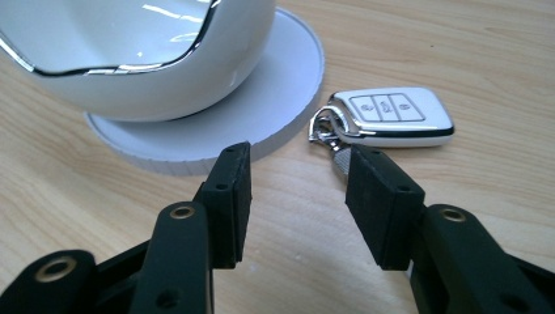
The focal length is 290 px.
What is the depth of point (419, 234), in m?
0.074
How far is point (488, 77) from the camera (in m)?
0.196
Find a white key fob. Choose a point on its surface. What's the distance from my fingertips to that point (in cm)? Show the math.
Where the fingertips would meet: at (299, 178), depth ≈ 11.2 cm
White key fob: at (395, 117), depth ≈ 15.8 cm
Ahead = object depth - fingertip depth = 15.8 - 11.2 = 4.6 cm
Right of the fingertips ≈ 5.8 cm
Down from the fingertips ≈ -3.1 cm
Total distance = √(ahead² + right² + down²) = √(4.6² + 5.8² + (-3.1)²) = 8.0 cm
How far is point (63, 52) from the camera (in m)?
0.160
